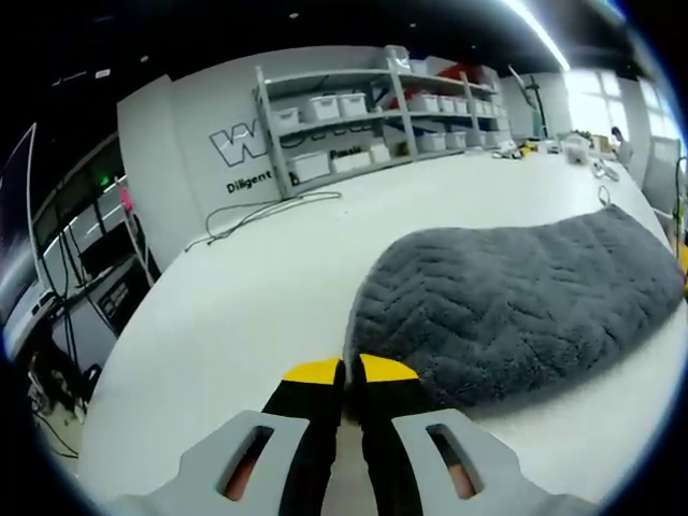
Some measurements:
Which object, the grey towel at (516, 296) or the white counter at (247, 290), has more distance to the camera?
=> the white counter
From where this photo was taken, how far away is the point at (258, 163)? (in feet)
=> 7.7 feet
How far off is the point at (188, 108) from whoever took this picture? (in feet)
=> 5.7 feet
Please report the distance between the lens and the point at (339, 271). (in feet)
=> 0.8 feet
How far from the white counter at (247, 290) is the point at (188, 108)? (in feet)
=> 9.3 feet
